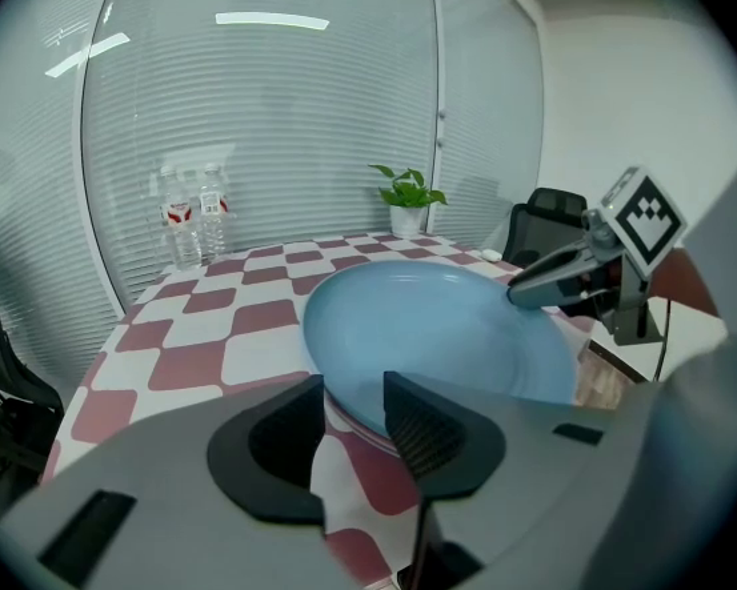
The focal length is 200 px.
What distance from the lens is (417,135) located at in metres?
0.572

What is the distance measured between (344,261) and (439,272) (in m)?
0.232

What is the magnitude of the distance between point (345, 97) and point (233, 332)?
0.643 meters

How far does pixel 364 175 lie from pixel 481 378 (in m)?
0.614

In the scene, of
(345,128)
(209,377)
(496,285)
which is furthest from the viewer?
(345,128)

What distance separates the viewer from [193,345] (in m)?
0.184

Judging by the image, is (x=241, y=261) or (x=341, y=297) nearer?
(x=341, y=297)

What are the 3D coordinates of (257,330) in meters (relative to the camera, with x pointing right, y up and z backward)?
(-0.131, -0.045, -0.219)

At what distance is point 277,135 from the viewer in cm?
39.4

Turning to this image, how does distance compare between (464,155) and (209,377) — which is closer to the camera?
(209,377)

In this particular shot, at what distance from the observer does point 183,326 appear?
0.206 metres

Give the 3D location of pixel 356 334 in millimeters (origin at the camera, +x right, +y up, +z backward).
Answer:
(-10, -33, -162)

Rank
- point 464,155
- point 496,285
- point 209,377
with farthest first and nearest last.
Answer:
point 464,155 > point 496,285 > point 209,377

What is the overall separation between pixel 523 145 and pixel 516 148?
0.327ft

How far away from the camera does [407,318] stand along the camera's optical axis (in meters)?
0.194

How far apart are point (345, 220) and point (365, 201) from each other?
0.300 ft

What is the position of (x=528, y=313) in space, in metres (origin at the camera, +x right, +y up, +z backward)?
(0.180, -0.023, -0.196)

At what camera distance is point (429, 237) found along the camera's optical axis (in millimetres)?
621

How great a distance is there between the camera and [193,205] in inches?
12.42

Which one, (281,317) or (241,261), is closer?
(281,317)

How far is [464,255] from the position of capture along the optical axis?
491 mm

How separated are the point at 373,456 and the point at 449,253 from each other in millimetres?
478

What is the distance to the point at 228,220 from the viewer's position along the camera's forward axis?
0.383 m
